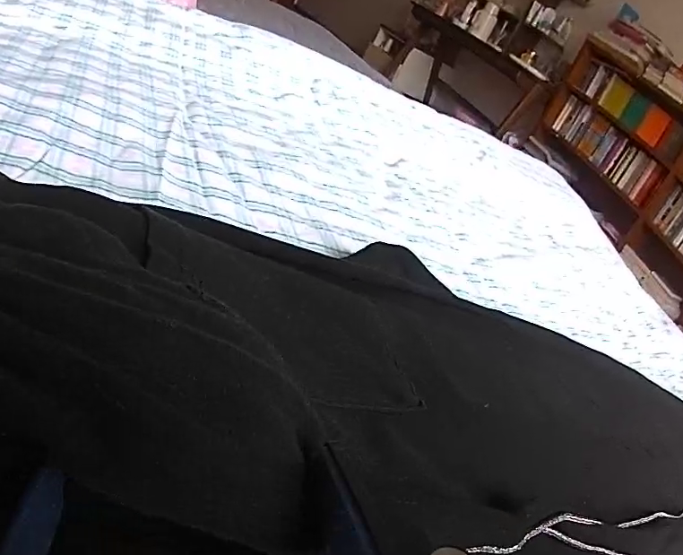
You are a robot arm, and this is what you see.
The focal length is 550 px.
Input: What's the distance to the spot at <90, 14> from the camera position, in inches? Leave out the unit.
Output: 20.9
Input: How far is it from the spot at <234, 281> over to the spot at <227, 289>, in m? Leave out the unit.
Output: 0.007
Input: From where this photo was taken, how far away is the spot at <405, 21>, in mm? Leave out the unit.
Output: 3938
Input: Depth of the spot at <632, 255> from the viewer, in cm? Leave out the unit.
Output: 226.3
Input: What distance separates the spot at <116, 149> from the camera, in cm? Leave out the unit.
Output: 34.4
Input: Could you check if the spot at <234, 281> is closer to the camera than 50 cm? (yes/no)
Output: Yes
